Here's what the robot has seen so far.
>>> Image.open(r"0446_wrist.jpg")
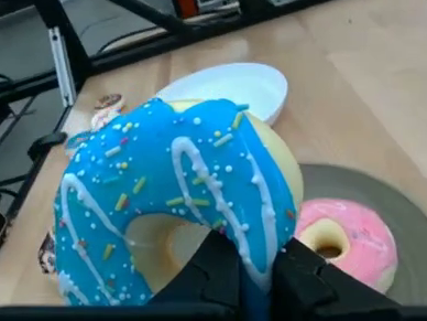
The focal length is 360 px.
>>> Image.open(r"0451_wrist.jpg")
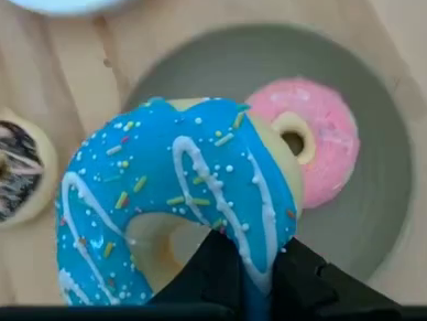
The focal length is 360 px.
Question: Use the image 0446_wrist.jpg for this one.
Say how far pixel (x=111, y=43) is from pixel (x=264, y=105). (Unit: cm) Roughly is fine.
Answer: 52 centimetres

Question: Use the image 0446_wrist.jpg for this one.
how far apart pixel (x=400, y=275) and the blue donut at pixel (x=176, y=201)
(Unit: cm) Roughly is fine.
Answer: 19 centimetres

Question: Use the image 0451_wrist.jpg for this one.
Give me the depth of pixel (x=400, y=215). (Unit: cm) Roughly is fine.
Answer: 21 centimetres

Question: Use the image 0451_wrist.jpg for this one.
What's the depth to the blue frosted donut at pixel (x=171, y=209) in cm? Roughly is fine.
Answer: 9 centimetres

